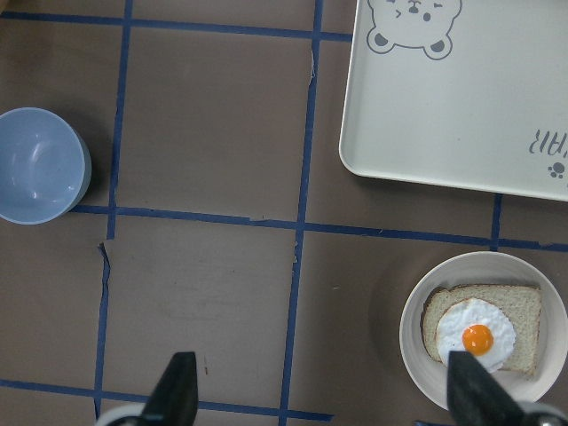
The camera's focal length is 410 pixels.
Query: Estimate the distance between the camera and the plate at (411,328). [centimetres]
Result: 49.8 centimeters.
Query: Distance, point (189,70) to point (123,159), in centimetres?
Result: 14.0 centimeters.
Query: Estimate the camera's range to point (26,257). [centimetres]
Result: 52.8 centimeters.
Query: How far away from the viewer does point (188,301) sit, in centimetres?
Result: 52.2 centimeters.
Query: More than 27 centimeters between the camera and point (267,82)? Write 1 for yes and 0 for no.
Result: 1
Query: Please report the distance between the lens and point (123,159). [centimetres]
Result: 52.2 centimeters.
